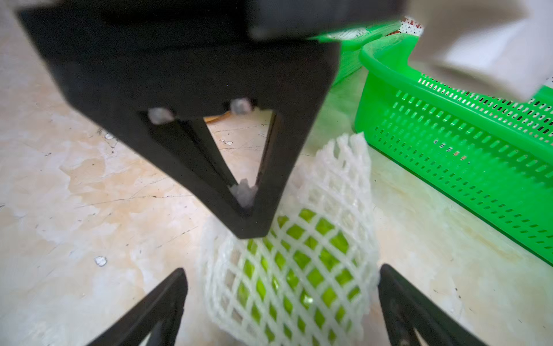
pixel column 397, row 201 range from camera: 223 mm
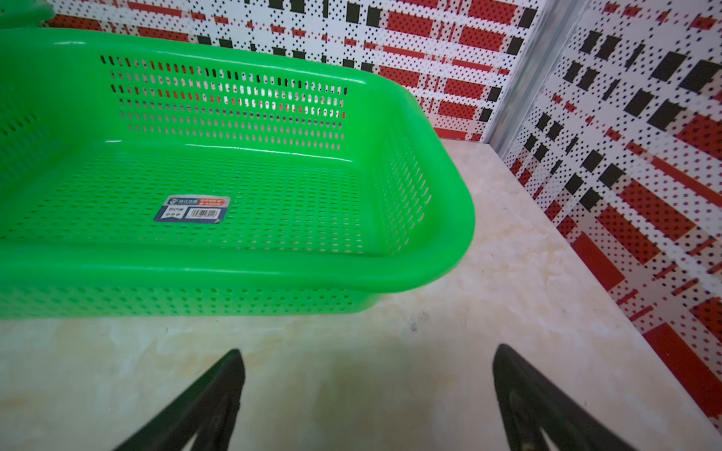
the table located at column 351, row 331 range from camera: 182 mm
